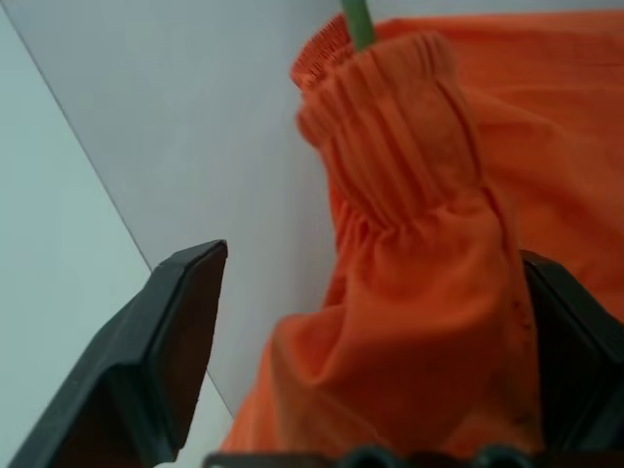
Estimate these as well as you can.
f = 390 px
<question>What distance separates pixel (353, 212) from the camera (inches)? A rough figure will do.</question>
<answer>About 3 in from the camera.</answer>
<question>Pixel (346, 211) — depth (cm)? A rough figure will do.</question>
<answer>8 cm.</answer>
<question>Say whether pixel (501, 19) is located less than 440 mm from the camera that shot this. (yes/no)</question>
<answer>Yes</answer>
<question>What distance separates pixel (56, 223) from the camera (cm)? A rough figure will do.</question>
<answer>Roughly 36 cm.</answer>
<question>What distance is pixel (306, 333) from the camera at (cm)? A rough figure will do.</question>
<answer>8 cm or so.</answer>
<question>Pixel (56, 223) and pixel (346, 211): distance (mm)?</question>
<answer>It comes to 379 mm.</answer>
